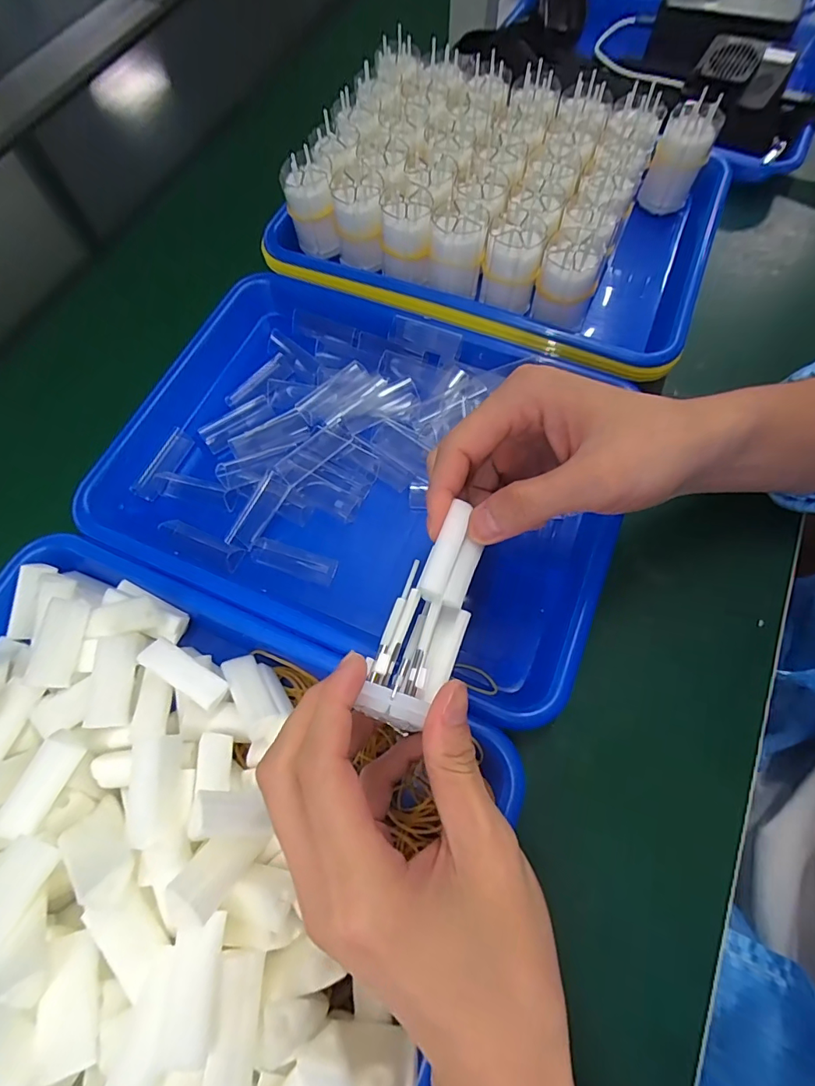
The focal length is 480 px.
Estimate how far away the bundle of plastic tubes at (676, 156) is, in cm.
37.6
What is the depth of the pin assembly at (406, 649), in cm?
20.3
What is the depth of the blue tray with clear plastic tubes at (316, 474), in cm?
32.9
